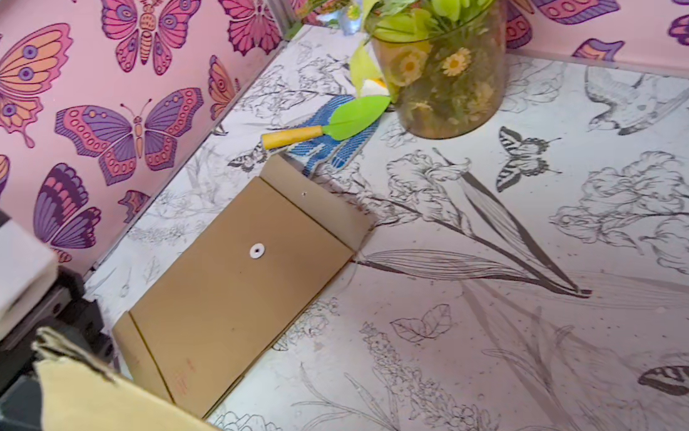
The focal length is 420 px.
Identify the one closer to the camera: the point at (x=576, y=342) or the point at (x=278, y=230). the point at (x=576, y=342)
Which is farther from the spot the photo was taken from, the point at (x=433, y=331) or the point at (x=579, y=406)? the point at (x=433, y=331)
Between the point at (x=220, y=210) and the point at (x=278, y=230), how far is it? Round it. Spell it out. thirteen centimetres
